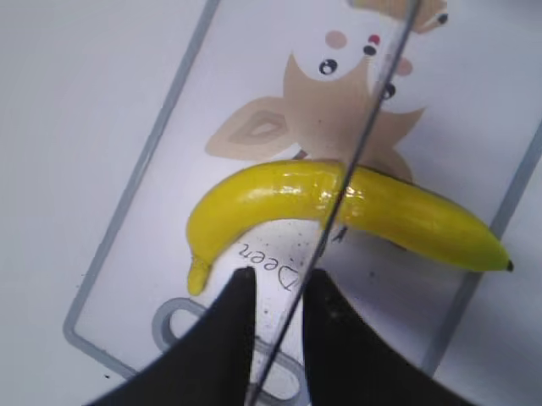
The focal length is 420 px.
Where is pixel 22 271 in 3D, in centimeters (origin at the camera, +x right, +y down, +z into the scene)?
(-17.2, 5.8, 29.0)

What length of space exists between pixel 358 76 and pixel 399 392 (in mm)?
215

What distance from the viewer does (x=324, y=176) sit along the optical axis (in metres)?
0.223

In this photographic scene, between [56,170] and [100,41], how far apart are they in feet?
0.305

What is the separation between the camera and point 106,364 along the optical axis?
276 mm

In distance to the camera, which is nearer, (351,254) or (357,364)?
(357,364)

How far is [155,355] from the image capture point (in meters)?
0.270

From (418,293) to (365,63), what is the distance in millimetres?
140

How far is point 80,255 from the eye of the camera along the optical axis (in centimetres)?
28.3

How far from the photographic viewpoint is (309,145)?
256mm

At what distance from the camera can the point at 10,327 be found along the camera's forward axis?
11.44 inches

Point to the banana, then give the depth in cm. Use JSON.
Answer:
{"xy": [373, 201], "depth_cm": 21.9}

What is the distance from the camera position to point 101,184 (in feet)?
0.923

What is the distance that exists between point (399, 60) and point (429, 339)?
16.6 cm

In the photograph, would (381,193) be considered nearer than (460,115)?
Yes

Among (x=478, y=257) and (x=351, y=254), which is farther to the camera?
(x=351, y=254)

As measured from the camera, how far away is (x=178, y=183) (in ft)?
0.883

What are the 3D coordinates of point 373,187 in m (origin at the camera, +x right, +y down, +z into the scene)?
(0.054, 0.000, 0.219)
